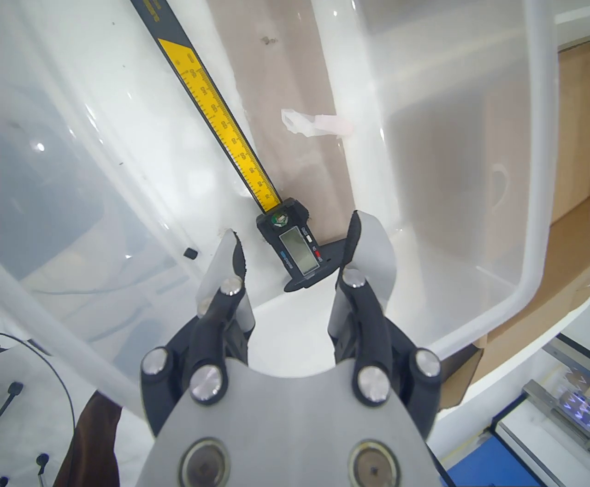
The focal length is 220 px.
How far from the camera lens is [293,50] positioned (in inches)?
5.02

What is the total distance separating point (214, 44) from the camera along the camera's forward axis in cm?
11.7

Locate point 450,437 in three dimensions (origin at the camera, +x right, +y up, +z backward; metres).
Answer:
(2.012, -2.631, -2.606)

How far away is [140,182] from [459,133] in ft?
0.603

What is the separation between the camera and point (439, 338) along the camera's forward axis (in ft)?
0.387

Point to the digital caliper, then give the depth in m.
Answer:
(224, 130), 0.128 m

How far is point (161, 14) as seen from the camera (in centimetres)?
10.2

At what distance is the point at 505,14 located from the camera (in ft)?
0.219

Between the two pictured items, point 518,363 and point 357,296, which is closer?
point 357,296

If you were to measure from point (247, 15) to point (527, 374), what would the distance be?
445.6 cm

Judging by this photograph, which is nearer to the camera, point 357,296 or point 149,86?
point 357,296

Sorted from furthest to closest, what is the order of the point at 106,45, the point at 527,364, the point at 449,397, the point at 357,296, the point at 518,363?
the point at 527,364, the point at 518,363, the point at 449,397, the point at 106,45, the point at 357,296

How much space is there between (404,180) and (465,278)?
3.15 inches

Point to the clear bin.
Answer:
[529,277]

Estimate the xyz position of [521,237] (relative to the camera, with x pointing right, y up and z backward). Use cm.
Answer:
(11.3, -0.2, -10.4)

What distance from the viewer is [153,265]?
0.155 m

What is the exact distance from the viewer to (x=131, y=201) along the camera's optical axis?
0.137 m

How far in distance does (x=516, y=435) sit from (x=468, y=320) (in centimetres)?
468.5

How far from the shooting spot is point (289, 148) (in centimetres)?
14.8
